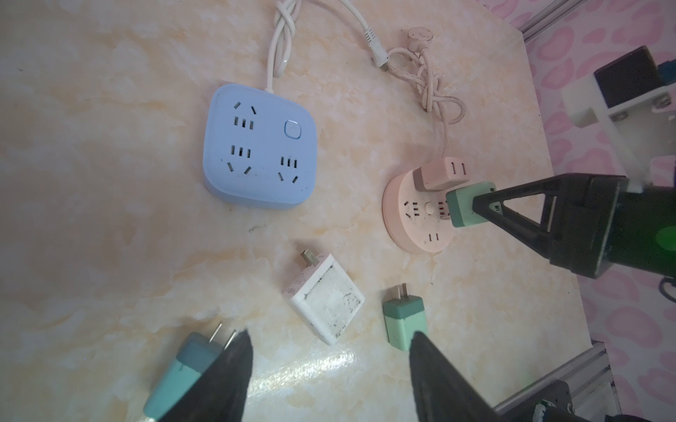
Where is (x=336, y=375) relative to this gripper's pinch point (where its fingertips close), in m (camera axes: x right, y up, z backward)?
(0.006, -0.101, -0.137)

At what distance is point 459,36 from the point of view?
458 millimetres

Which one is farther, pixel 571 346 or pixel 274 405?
pixel 571 346

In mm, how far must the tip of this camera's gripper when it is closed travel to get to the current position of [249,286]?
137

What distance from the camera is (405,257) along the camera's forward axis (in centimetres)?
29.8

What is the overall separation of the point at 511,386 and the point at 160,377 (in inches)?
17.55

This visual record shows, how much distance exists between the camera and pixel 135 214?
18.4cm

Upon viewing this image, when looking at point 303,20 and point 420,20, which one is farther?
point 420,20

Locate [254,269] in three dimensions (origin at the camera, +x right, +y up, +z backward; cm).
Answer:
(-6.9, -5.0, -21.6)

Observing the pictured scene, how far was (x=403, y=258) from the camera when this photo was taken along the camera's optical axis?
29.5 cm

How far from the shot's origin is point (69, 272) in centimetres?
16.2

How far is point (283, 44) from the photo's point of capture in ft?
0.89

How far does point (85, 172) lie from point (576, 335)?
75.7 centimetres

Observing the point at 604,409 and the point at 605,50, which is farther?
the point at 605,50

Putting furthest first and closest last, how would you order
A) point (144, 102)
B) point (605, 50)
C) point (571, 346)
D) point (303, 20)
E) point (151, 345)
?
point (605, 50) > point (571, 346) > point (303, 20) > point (144, 102) > point (151, 345)

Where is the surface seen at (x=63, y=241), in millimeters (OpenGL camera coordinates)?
(-185, -20, -163)

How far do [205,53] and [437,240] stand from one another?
0.31 m

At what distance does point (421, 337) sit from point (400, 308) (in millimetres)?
176

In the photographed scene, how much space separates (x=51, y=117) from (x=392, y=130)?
0.33 m

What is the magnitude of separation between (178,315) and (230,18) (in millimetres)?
275

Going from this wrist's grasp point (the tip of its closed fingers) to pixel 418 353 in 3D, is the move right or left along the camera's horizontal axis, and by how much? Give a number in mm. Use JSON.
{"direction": "right", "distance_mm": 32}

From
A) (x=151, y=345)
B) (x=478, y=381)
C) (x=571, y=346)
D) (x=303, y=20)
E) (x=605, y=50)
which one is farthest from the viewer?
(x=605, y=50)

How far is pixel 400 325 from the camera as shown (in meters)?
0.25

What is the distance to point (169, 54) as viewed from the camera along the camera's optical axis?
0.22 m

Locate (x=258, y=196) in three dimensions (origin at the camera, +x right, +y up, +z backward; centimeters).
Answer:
(-6.0, 1.2, -19.9)

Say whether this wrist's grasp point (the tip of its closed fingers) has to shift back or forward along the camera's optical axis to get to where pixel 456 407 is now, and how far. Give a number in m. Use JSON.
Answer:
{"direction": "back", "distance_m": 0.034}

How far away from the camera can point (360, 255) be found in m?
0.27
